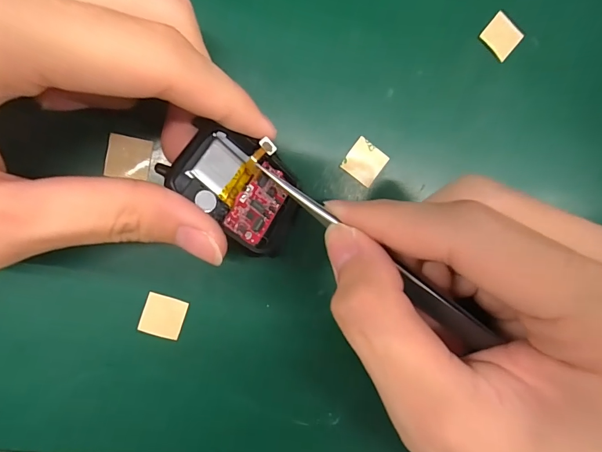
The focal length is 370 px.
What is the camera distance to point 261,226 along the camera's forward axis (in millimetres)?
133

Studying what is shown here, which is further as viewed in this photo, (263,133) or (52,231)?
(263,133)

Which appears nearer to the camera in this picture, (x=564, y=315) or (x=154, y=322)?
(x=564, y=315)

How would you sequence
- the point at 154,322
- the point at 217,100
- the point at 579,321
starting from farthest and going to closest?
the point at 154,322, the point at 217,100, the point at 579,321

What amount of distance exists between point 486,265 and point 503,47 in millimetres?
112

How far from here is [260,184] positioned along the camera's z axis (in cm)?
13.6

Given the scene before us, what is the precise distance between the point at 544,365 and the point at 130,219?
0.117 metres

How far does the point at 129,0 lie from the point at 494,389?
0.143 m

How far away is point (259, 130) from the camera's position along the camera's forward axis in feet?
0.425

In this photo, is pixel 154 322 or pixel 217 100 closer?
pixel 217 100

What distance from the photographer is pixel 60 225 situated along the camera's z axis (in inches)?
3.98

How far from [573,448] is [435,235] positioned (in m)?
0.063

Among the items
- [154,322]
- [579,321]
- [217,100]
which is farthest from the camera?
[154,322]

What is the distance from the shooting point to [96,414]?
14.8 centimetres

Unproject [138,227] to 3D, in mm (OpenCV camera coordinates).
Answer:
(-47, 0, 109)

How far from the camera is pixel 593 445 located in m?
0.092

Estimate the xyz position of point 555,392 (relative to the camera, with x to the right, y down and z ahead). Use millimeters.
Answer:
(64, 42, 94)

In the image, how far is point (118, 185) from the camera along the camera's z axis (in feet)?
0.343

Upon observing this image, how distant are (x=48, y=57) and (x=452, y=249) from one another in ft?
0.346

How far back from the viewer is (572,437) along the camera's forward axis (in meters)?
0.093

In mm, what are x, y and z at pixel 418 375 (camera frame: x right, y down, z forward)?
(31, 39, 98)

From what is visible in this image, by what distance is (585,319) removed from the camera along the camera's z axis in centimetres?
8.4

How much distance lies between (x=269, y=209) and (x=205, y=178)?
2.5 centimetres
